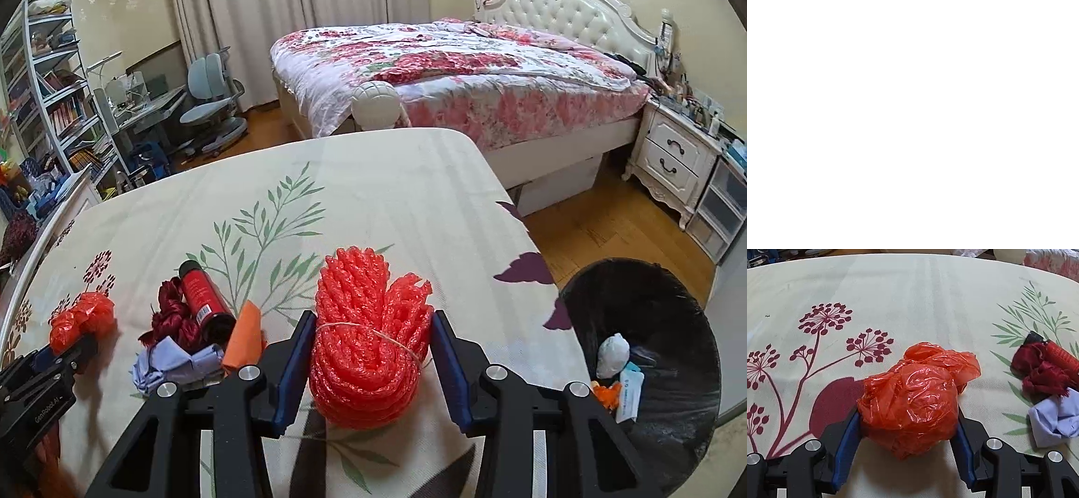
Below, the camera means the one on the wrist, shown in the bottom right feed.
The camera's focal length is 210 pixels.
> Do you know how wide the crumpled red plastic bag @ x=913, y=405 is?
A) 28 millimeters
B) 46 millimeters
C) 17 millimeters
B) 46 millimeters
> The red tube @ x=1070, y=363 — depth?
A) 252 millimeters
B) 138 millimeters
B) 138 millimeters
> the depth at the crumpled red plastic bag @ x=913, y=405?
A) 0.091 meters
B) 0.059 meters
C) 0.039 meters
A) 0.091 meters
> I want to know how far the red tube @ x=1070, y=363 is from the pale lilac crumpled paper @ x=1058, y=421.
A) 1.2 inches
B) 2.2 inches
B) 2.2 inches
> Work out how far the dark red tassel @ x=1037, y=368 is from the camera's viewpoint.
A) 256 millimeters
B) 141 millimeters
B) 141 millimeters
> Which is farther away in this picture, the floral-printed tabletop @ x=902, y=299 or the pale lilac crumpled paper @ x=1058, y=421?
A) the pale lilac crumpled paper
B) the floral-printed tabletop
B) the floral-printed tabletop
